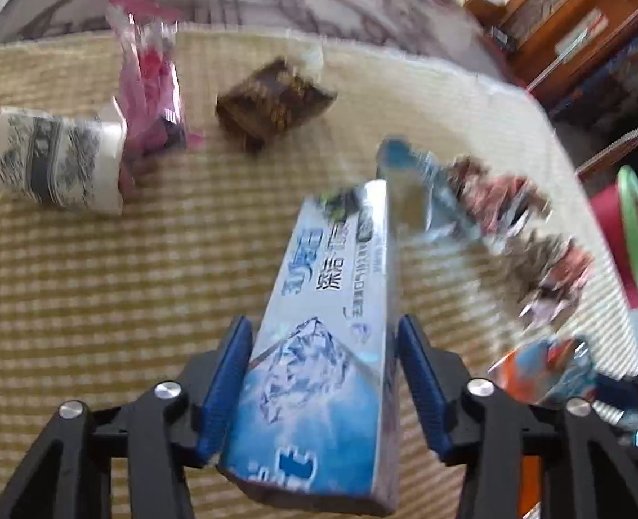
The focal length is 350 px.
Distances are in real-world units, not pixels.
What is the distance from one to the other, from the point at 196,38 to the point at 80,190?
0.570 ft

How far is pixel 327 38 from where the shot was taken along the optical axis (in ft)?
0.92

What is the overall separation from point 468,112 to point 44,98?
1.265 ft

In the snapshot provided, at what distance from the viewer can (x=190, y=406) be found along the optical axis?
7.6 centimetres

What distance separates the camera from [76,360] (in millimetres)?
137

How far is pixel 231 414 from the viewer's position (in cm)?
8.8

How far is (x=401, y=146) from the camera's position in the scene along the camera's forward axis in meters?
0.20

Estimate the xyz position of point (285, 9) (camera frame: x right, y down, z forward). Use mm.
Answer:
(-35, -245, 277)

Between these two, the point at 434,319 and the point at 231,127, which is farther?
the point at 434,319

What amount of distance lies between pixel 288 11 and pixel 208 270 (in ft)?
0.88

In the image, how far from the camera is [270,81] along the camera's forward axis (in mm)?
199

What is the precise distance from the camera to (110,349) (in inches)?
5.74

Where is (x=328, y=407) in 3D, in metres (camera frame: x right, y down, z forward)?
(0.002, 0.039, 0.086)

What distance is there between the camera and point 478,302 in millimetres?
237

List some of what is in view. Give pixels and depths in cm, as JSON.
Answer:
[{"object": "striped mat", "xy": [47, 304], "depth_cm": 13.8}]

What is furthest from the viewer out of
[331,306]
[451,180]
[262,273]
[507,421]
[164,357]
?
[451,180]

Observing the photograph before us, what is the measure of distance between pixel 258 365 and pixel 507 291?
0.22 m

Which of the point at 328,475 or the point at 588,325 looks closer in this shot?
the point at 328,475
